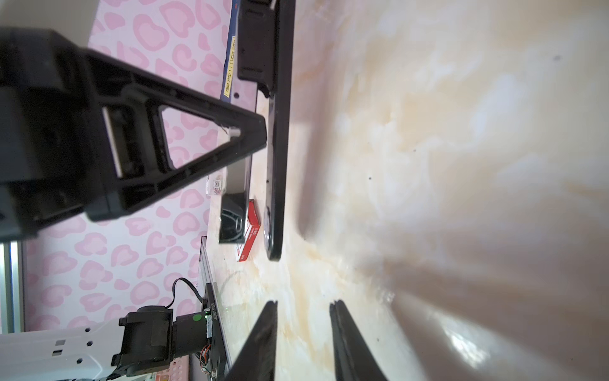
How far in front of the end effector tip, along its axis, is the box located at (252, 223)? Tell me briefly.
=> Close to 14.1 cm.
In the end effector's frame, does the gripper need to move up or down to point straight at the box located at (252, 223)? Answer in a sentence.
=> For pointing at the box located at (252, 223), the required vertical shift in the end effector's frame is down.
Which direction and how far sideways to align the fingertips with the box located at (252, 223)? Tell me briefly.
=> Roughly 5.5 cm left for the box located at (252, 223).
